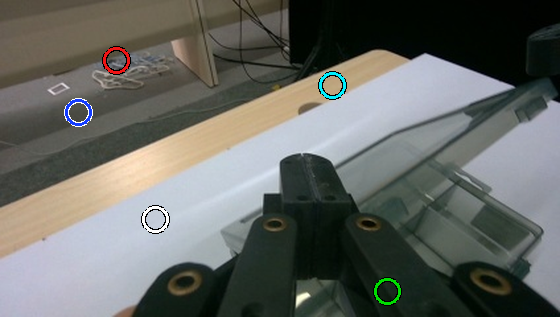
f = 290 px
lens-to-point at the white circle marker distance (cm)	28.0
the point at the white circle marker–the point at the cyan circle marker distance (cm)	34.8
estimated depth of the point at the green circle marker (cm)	4.9
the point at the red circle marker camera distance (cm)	207.0
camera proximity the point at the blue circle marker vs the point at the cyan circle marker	point at the cyan circle marker
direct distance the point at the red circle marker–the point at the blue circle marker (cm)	63.0
